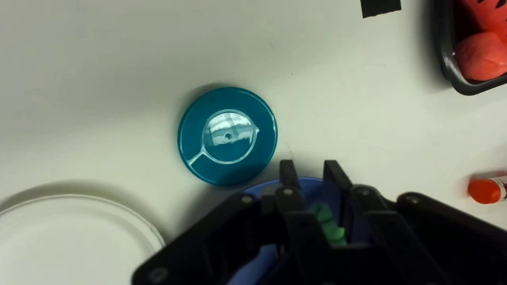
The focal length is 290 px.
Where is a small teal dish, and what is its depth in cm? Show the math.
Position in the image: (227, 132)
Endpoints: (178, 136), (277, 136)
Size in the image = 277 − 178 = 99 px
Physical size ≈ 9.7 cm
Distance = focal length × physical size / size in the image = 290 × 9.7 / 99 = 28.4 cm
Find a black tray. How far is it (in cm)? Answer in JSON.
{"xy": [448, 35], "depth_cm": 31.2}
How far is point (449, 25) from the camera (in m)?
0.310
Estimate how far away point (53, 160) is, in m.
0.253
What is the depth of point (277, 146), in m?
0.309
